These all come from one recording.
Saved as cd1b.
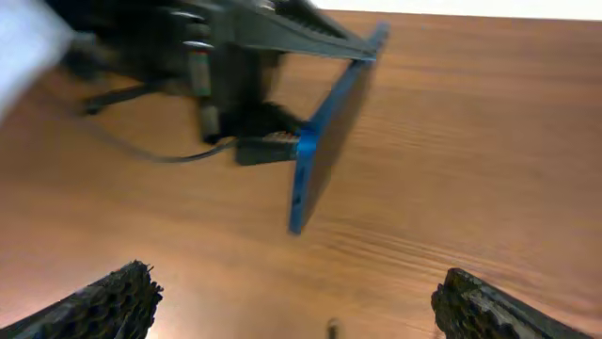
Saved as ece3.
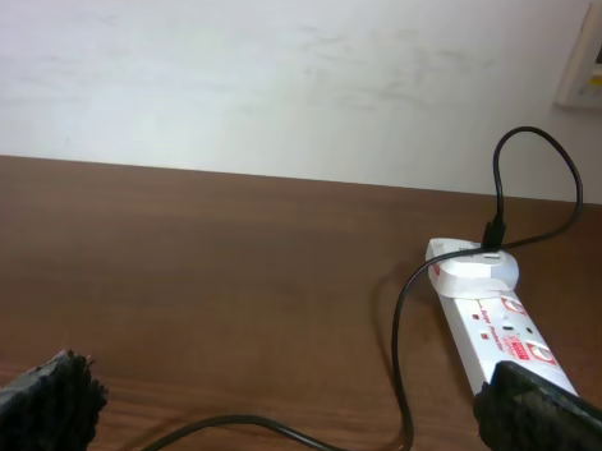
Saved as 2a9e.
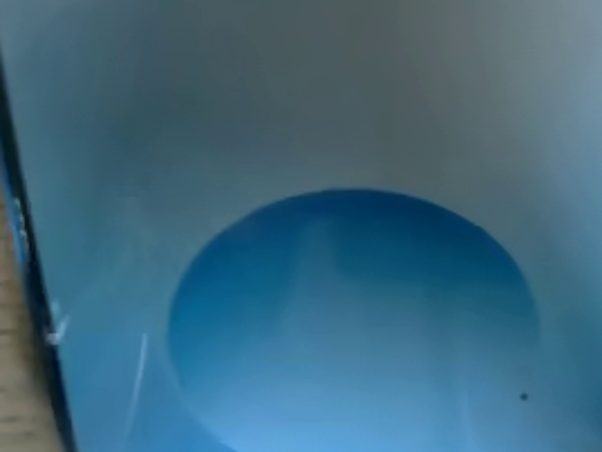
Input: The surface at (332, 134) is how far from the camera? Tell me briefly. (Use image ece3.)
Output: Looks like 59.5 centimeters.
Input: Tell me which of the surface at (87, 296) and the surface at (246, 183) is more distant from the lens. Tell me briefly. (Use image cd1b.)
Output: The surface at (246, 183) lies farther out.
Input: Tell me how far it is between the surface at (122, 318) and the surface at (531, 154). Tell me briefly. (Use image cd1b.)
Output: roughly 51.3 centimeters
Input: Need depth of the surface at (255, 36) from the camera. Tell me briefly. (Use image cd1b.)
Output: Approximately 16.4 centimeters.
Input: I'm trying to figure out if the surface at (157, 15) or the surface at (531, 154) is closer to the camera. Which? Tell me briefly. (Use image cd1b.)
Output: Should be the surface at (157, 15).
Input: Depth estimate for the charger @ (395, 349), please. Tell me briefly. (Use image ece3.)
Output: 33.2 centimeters.
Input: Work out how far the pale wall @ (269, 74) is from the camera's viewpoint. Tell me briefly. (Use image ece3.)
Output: I'd estimate 56.0 centimeters.
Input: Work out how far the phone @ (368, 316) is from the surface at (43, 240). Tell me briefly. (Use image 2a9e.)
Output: Close to 3.7 centimeters.
